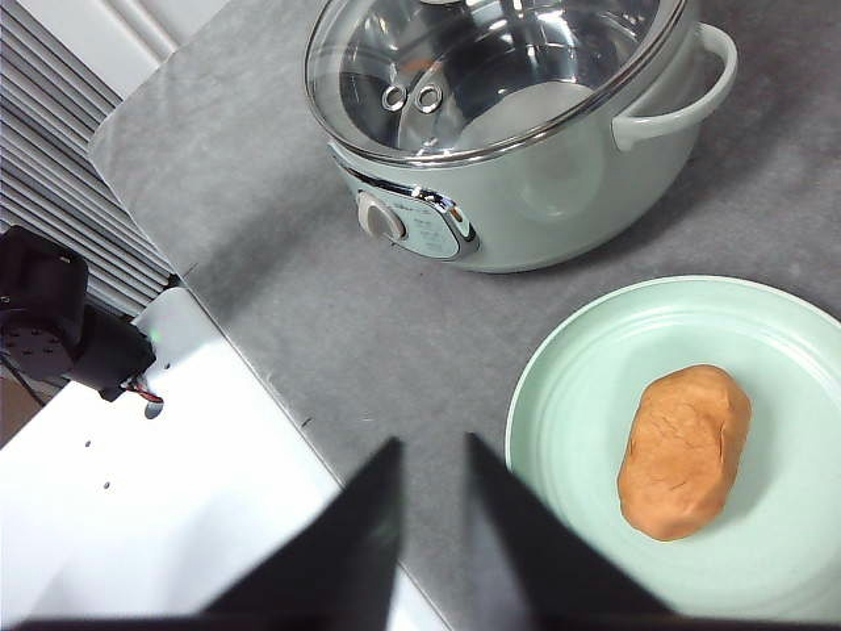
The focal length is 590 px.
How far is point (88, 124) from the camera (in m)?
1.400
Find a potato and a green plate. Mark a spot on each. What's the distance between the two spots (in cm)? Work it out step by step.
Potato: pixel (687, 437), depth ≈ 28.8 cm
Green plate: pixel (766, 561), depth ≈ 29.4 cm
Difference across the image ≈ 7.5 cm
Depth difference = 29.4 - 28.8 = 0.6 cm
Distance = √(difference across the image² + depth difference²) = √(7.5² + 0.6²) = 7.5 cm
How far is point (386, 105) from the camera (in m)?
0.447
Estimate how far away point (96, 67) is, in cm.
127.1
